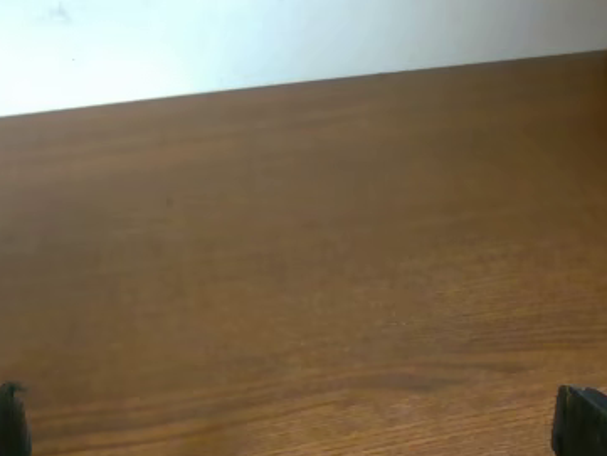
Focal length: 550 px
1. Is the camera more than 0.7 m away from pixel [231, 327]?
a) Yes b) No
b
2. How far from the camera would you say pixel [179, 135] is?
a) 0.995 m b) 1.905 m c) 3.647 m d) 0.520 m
d
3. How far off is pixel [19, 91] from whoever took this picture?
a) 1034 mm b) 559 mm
b
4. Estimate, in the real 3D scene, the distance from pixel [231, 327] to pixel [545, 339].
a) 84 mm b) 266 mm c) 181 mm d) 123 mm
c
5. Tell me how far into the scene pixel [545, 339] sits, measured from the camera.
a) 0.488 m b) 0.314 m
b
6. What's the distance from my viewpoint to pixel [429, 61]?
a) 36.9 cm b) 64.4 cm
b
